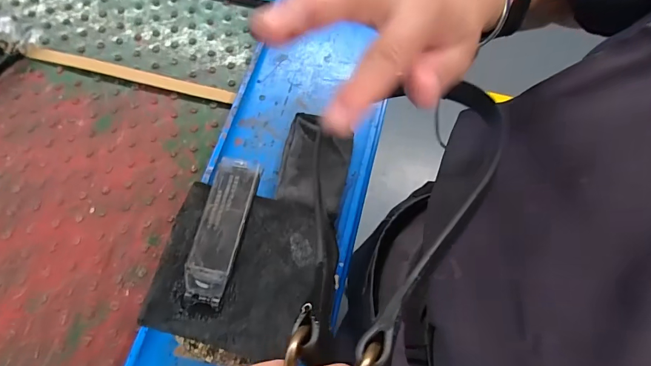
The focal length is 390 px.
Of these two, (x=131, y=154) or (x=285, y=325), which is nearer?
(x=285, y=325)

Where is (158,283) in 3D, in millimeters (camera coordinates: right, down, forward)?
(-166, 101, 389)

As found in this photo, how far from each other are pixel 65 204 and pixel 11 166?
0.357ft

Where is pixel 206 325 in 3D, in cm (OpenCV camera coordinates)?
(-11.6, 13.8, 37.9)

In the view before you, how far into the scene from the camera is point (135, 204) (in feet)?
1.691

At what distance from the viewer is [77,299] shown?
18.52 inches

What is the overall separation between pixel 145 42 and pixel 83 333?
17.04 inches

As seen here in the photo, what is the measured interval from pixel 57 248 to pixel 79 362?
14.4cm

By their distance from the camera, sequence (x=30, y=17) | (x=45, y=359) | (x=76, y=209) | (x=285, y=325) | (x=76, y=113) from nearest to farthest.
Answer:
(x=285, y=325), (x=45, y=359), (x=76, y=209), (x=76, y=113), (x=30, y=17)

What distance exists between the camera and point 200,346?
1.260 feet

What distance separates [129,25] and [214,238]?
1.467 feet

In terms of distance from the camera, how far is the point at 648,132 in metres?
0.182

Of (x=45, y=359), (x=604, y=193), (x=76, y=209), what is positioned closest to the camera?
(x=604, y=193)

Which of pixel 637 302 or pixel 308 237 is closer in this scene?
pixel 637 302

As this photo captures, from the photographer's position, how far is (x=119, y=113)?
57.5 centimetres

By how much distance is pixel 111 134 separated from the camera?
1.835ft

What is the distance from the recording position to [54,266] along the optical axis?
486 mm

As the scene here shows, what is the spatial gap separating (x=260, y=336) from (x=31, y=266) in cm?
32.3

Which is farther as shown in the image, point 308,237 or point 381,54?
point 308,237

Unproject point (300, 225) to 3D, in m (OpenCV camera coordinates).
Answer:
(-0.027, 0.046, 0.418)

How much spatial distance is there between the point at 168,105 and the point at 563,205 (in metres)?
0.535

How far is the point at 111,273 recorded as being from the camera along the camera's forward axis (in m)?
0.482

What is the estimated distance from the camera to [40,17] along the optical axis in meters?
0.642
